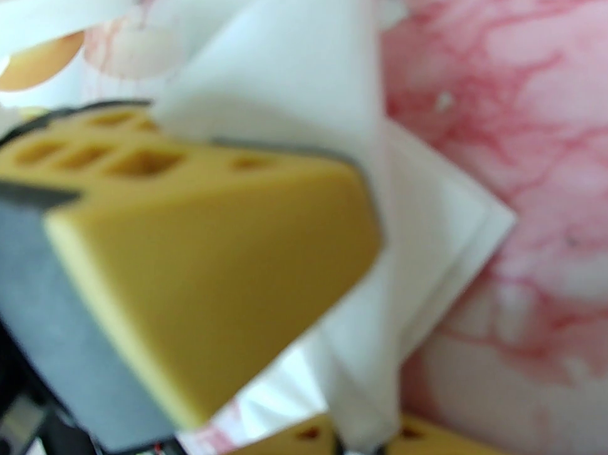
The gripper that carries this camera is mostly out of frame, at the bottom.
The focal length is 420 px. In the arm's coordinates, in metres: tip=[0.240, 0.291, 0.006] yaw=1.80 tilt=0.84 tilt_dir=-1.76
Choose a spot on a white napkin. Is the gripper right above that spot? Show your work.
White napkin: at (281, 34)
Spot straight below the gripper: (390, 422)
Offset right in the picture ≈ 0.011 m (measured in the arm's xy plane; from this camera angle, the point appears left of the landing spot)
Offset up in the picture ≈ 0.081 m
Picture right, in the arm's axes = (cos(yaw), sin(yaw)) = (cos(1.80), sin(1.80)) = (-0.227, 0.974)
Picture up, in the arm's axes = (-sin(yaw), cos(yaw)) = (-0.974, -0.227)
Move = offset right * picture right + offset up * picture up = 0.011 * (-0.227, 0.974) + 0.081 * (-0.974, -0.227) = (-0.081, -0.008) m
Goal = tip + move = (0.240, 0.291) + (-0.081, -0.008) = (0.159, 0.283) m
Distance to move = sqrt((-0.081)^2 + (-0.008)^2) = 0.081 m
Lined up (within 0.02 m)? 0.081 >= 0.02, so no
